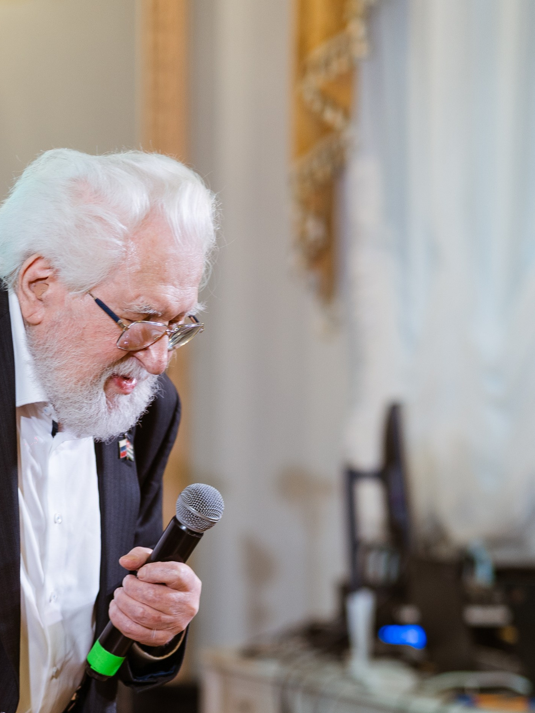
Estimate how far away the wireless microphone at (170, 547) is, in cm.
394.0
